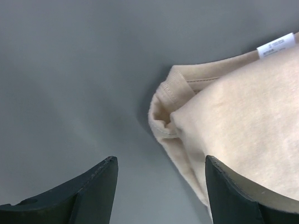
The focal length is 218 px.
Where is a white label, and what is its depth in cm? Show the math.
Pixel: (275, 44)
Edge pixels: (258, 53), (294, 38)
Span in the image = sqrt((294 - 258)**2 + (53 - 38)**2) = 39 px
Real span ~ 2.8 cm
Depth = focal length * real span / span in the image = 218 * 2.8 / 39 = 15.7 cm
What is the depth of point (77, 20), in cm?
15.5
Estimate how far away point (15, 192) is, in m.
0.18
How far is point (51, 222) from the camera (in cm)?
6.3
